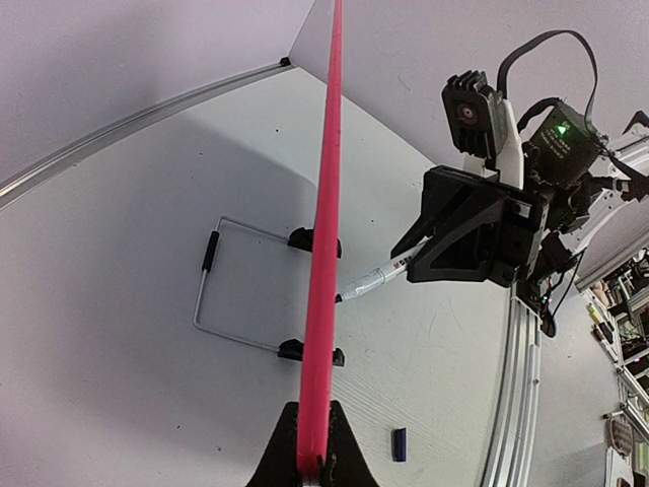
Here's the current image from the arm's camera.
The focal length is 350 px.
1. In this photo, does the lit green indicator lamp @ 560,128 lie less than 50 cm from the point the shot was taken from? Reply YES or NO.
YES
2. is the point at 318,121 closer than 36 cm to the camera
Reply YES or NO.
NO
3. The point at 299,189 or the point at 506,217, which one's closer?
point at 506,217
